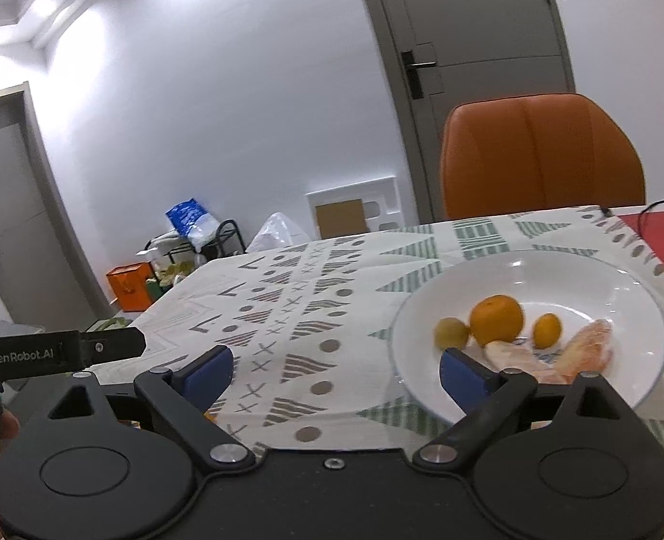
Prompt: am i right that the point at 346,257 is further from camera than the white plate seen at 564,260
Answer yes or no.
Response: yes

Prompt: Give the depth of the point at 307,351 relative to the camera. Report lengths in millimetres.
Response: Depth: 314 millimetres.

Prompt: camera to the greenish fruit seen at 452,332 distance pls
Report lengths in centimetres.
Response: Close to 25.3 centimetres.

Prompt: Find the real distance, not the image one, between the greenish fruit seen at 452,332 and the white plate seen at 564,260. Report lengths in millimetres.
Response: About 126 millimetres.

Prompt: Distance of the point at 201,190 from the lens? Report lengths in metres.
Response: About 1.957 metres from the camera.

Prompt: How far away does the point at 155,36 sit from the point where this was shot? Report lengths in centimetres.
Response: Maybe 154.7 centimetres.

